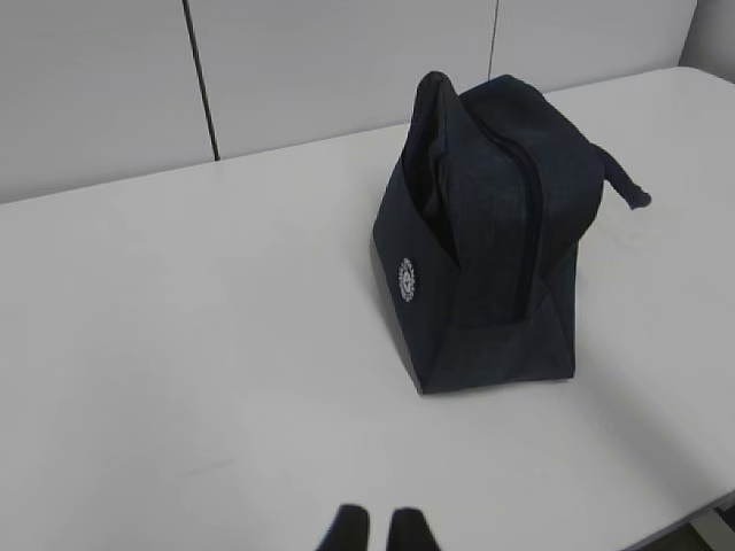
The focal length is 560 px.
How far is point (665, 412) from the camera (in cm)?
38.3
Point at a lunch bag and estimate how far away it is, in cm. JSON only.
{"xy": [494, 241], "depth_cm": 33.4}
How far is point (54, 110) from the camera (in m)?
0.56
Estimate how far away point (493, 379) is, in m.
0.39
